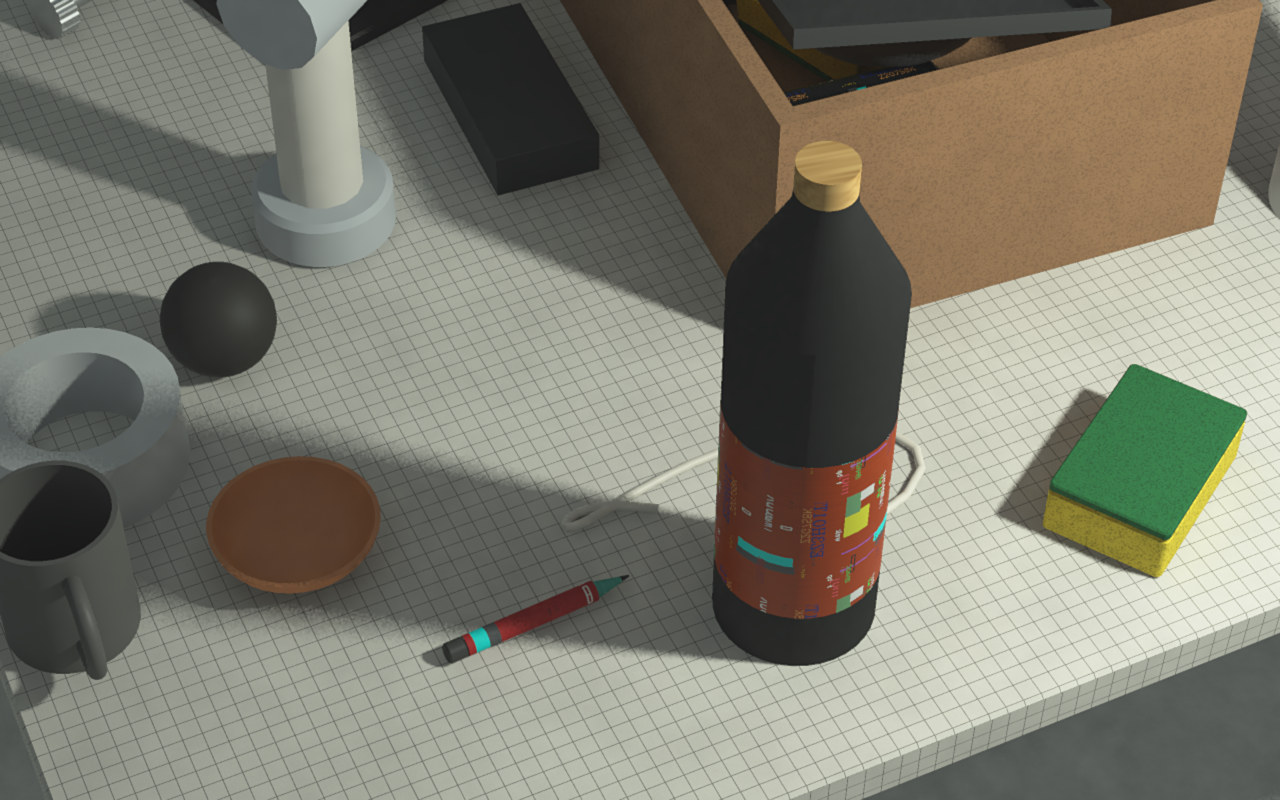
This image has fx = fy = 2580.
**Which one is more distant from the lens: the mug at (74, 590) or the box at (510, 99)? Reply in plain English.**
Of the mug at (74, 590) and the box at (510, 99), the camera is farther from the box.

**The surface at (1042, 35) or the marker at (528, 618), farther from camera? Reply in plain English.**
Ranking the surface at (1042, 35) and the marker at (528, 618) by depth, the farther comes out as the surface at (1042, 35).

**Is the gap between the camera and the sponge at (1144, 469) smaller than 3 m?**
Yes

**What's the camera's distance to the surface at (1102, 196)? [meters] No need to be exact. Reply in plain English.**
The surface at (1102, 196) is at a depth of 1.5 m.

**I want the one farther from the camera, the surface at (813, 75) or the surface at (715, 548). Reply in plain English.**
Checking the surface at (813, 75) against the surface at (715, 548), the farther from the camera turns out to be the surface at (813, 75).

